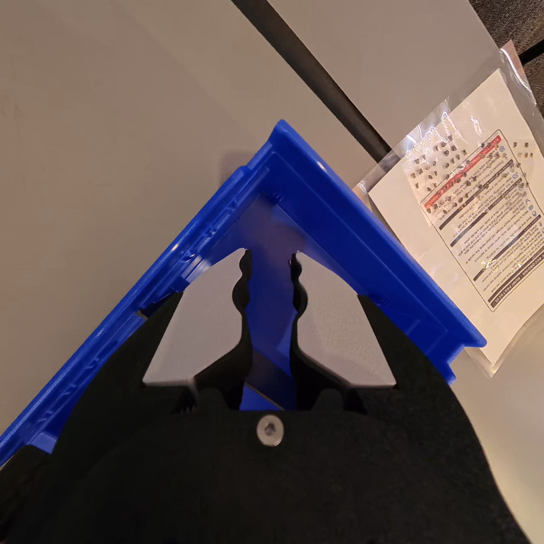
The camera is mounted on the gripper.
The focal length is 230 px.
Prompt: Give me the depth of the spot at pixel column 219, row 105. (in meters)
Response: It's 0.207 meters away.

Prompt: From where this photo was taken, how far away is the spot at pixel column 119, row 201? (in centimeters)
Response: Around 20.5 centimeters.

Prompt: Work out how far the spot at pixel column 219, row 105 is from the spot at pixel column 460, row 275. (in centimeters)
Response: My estimate is 32.3 centimeters.

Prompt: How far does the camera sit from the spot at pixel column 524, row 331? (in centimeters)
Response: About 30.8 centimeters.

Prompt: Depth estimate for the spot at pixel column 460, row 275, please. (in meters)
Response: Depth: 0.276 meters.

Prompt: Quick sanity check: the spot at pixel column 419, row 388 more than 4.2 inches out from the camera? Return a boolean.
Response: false

